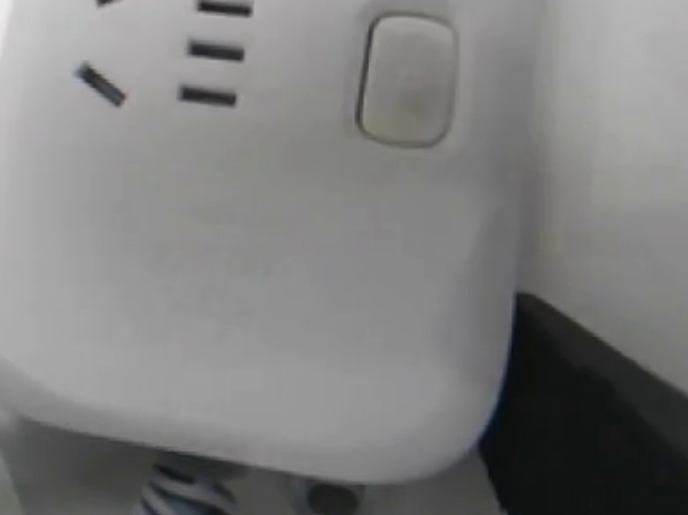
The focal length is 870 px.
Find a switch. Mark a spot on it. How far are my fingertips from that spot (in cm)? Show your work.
Where the fingertips would meet: pixel (234, 393), depth ≈ 12.0 cm
Switch: pixel (408, 96), depth ≈ 10.7 cm
Forward = object depth − fingertip depth = 10.7 − 12.0 = -1.3 cm
Right of the fingertips ≈ 2.1 cm
Down from the fingertips ≈ -4.0 cm
Total distance = √(forward² + right² + down²) = √((-1.3)² + 2.1² + (-4.0)²) = 4.7 cm
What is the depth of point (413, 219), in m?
0.104
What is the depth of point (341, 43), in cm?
10.9
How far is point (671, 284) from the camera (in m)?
0.131
